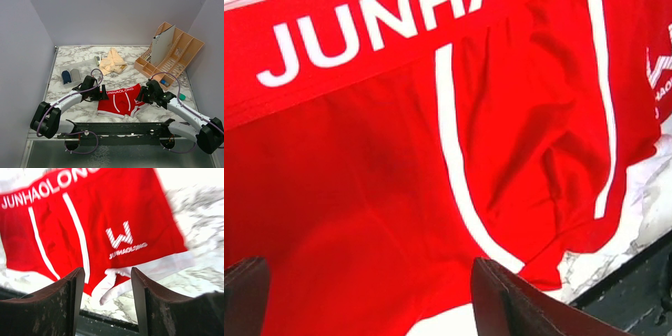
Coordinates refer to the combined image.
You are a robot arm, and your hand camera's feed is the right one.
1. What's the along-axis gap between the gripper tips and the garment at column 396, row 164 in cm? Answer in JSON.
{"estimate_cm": 5.5}
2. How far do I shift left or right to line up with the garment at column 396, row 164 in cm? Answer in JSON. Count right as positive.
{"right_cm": 1.0}
